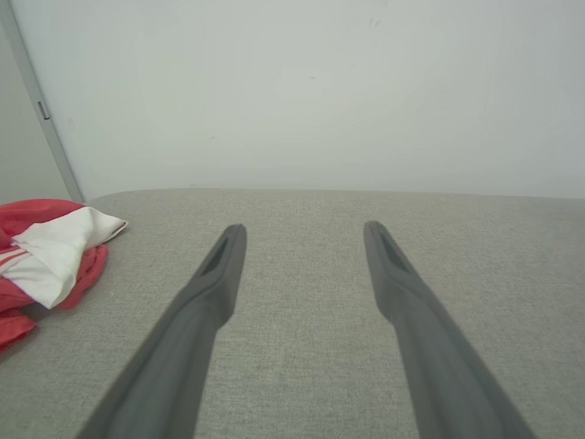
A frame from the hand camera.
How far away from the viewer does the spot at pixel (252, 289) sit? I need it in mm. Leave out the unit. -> 281
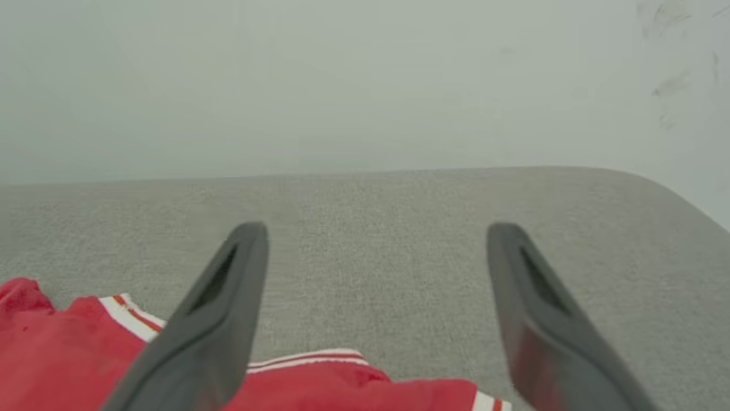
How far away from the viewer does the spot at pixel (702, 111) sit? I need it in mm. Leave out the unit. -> 667
